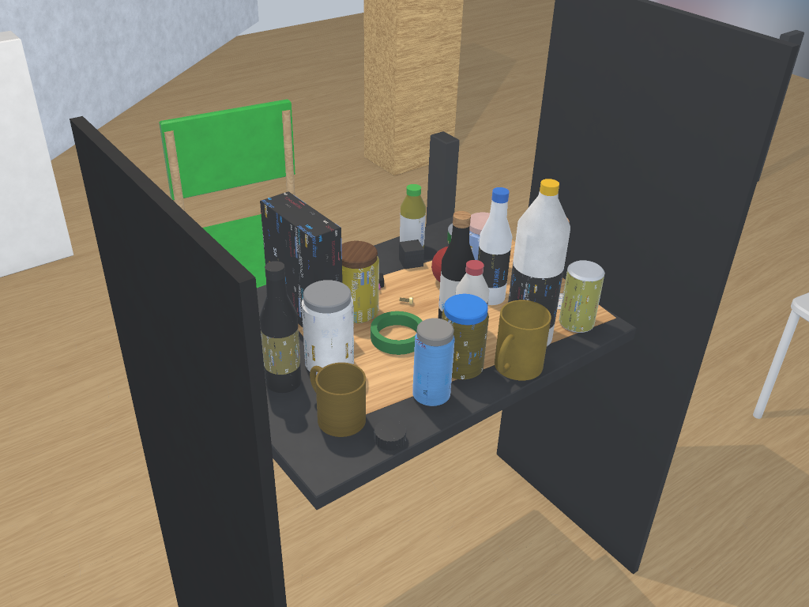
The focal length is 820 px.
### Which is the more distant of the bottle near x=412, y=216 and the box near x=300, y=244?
The bottle.

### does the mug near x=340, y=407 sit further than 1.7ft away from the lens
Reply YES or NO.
YES.

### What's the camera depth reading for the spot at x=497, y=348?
4.6ft.

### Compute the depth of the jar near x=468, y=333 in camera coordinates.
4.4ft.

